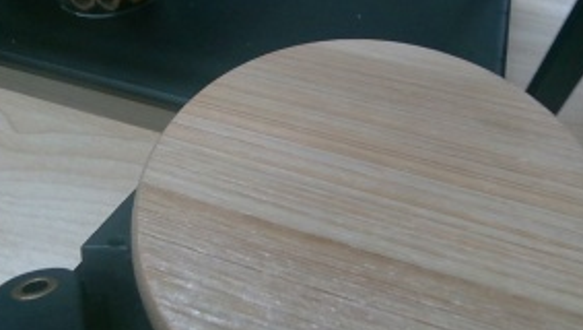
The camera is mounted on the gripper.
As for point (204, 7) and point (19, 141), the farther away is point (204, 7).
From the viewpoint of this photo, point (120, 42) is 241 mm away.
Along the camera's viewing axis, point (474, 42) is 243 mm out.
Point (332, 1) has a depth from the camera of 266 mm.
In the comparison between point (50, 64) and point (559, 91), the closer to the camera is point (559, 91).
